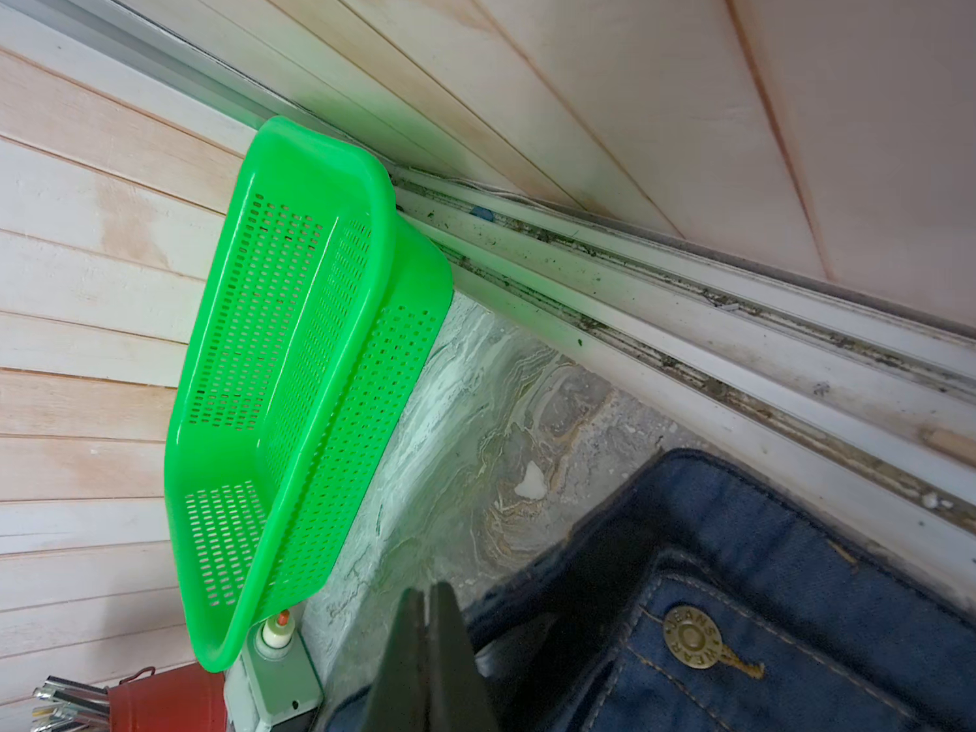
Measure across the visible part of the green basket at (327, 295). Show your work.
Real span ≈ 34.3 cm
Opposite edges: (213, 671), (370, 155)
Span in pixels = √((370 - 213)² + (671 - 155)²) = 539 px
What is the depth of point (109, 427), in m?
0.472
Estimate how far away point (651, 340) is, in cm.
22.6
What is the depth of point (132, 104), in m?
0.371
